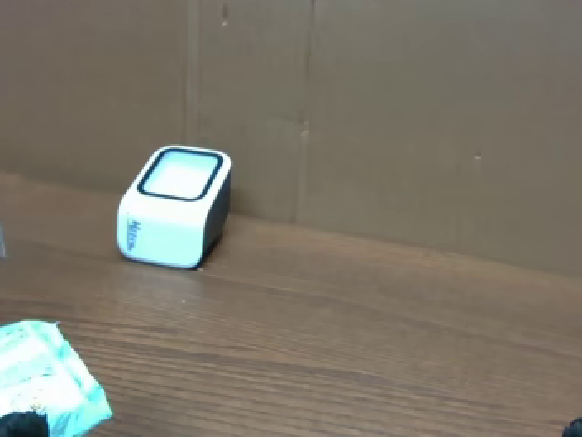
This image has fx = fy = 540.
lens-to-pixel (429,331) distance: 45.9 cm.
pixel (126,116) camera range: 67.3 cm.
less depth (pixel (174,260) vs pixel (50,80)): Pixel (174,260).
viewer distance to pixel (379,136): 59.2 cm.
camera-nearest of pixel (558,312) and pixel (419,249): Pixel (558,312).
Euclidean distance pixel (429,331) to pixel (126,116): 44.7 cm.
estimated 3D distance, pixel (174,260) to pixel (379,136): 25.7 cm.
